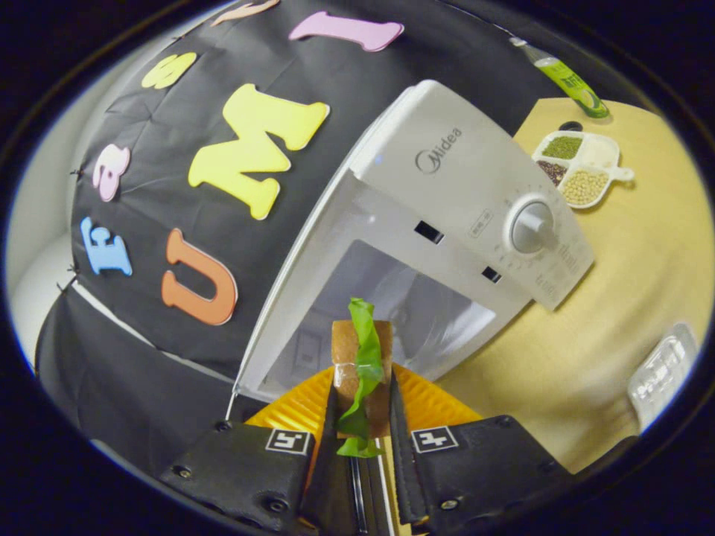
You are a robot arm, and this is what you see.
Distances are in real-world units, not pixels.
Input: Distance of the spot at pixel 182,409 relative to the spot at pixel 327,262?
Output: 80.4 cm
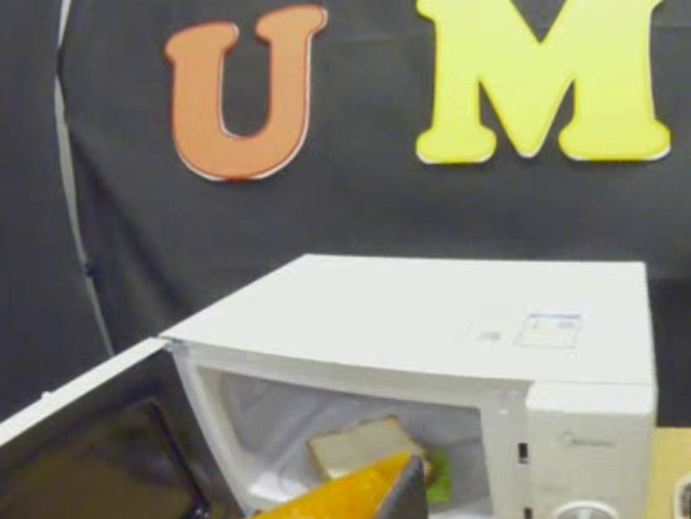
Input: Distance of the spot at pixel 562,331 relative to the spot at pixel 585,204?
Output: 37.3 cm
